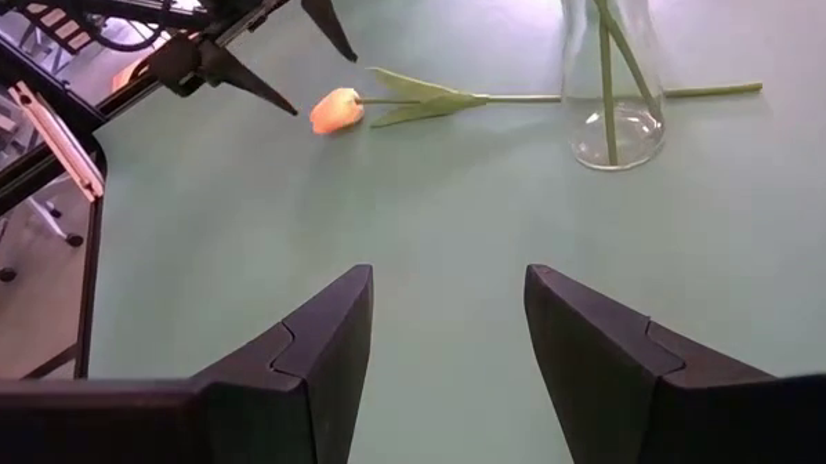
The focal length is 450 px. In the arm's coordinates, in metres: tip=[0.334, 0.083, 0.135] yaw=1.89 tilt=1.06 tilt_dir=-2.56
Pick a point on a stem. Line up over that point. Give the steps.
Stem: pixel (608, 79)
Spot straight below the gripper: (563, 410)
Offset right in the image: about 0.060 m
Offset up in the image: about 0.149 m
Image right, in the arm's axes = (cos(yaw), sin(yaw)) = (cos(1.89), sin(1.89)) = (-0.314, 0.949)
Image up, in the arm's axes = (-sin(yaw), cos(yaw)) = (-0.949, -0.314)
Move = offset right * image right + offset up * image up = 0.060 * (-0.314, 0.949) + 0.149 * (-0.949, -0.314) = (-0.160, 0.010) m
Goal = tip + move = (0.334, 0.083) + (-0.160, 0.010) = (0.174, 0.093) m
Distance to move = sqrt((-0.160)^2 + 0.010^2) = 0.160 m
Lined up before the move (within 0.02 m)? 0.160 >= 0.02, so no
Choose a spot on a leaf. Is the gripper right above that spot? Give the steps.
Leaf: pixel (445, 104)
Spot straight below the gripper: (563, 410)
Offset right in the image: about -0.049 m
Offset up in the image: about 0.230 m
Image right, in the arm's axes = (cos(yaw), sin(yaw)) = (cos(1.89), sin(1.89)) = (-0.314, 0.949)
Image up, in the arm's axes = (-sin(yaw), cos(yaw)) = (-0.949, -0.314)
Move = offset right * image right + offset up * image up = -0.049 * (-0.314, 0.949) + 0.230 * (-0.949, -0.314) = (-0.203, -0.119) m
Goal = tip + move = (0.334, 0.083) + (-0.203, -0.119) = (0.131, -0.036) m
Distance to move = sqrt((-0.203)^2 + (-0.119)^2) = 0.235 m
Lined up (within 0.02 m)? 0.235 >= 0.02, so no
